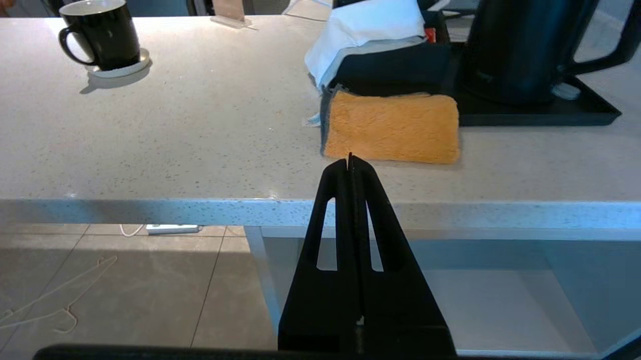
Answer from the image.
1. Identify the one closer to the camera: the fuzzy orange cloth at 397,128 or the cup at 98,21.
the fuzzy orange cloth
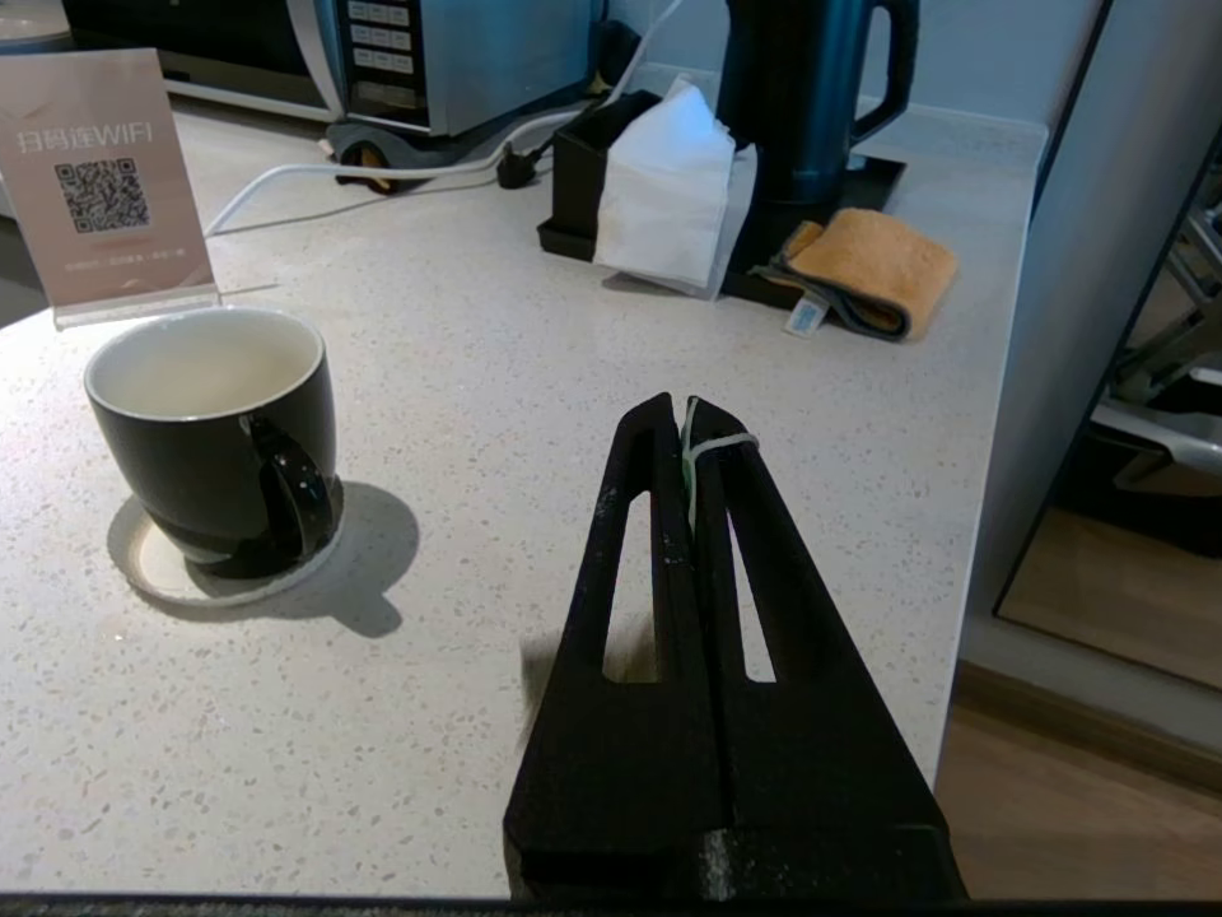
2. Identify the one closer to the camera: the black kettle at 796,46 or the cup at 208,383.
the cup
